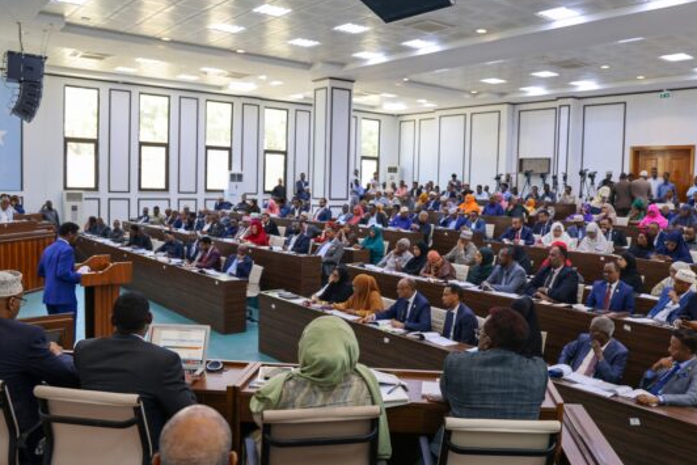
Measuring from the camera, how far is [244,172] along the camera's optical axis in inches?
803

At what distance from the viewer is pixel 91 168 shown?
17.7 meters

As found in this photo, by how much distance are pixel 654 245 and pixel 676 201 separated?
6.57m

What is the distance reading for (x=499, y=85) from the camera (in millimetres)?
17193

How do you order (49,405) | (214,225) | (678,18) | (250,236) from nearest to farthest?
(49,405) → (678,18) → (250,236) → (214,225)

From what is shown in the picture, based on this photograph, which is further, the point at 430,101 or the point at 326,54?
the point at 430,101

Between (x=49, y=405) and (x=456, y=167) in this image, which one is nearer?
(x=49, y=405)

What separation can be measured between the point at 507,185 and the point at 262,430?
1637 centimetres

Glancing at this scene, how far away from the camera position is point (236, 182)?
20.0 m

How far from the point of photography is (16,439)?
8.56 feet

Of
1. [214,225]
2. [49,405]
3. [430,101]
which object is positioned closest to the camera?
[49,405]

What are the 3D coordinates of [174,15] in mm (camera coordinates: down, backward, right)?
(-3759, -10881, -2986)

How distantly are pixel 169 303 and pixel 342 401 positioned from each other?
24.6ft

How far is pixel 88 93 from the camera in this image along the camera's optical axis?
17.5 metres

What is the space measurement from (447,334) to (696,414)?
2.29 meters

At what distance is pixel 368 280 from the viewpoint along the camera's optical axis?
252 inches

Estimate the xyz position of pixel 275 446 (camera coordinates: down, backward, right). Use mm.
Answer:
(787, -2320, -266)

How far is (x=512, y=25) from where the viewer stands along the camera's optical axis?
10623 millimetres

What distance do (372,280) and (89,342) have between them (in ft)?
13.1

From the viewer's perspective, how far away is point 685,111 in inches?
624

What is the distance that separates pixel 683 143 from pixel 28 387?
17.0m

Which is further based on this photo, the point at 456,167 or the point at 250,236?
the point at 456,167

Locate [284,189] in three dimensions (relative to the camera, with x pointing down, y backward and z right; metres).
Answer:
(-1.42, -20.55, -2.07)
